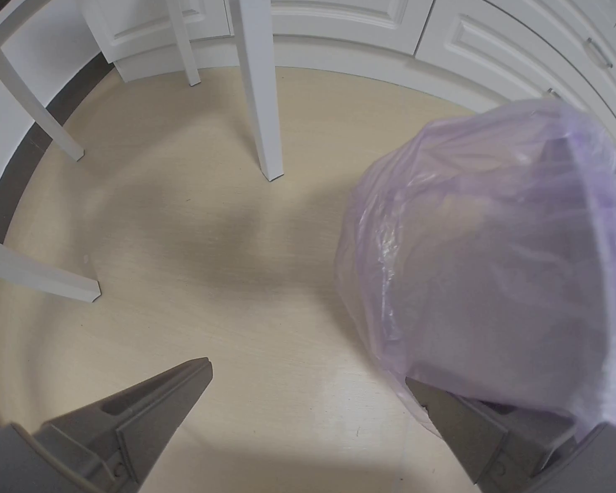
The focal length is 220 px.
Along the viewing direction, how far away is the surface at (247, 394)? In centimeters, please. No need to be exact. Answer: Approximately 21 centimeters
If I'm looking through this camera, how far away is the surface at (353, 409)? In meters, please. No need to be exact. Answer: Approximately 0.21 meters
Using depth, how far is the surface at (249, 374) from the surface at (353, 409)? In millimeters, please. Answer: Approximately 130 millimeters
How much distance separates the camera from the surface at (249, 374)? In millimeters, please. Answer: Approximately 222 millimeters
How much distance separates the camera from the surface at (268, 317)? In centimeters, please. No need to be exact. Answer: Approximately 25 centimeters
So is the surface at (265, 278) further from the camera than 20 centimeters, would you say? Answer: Yes
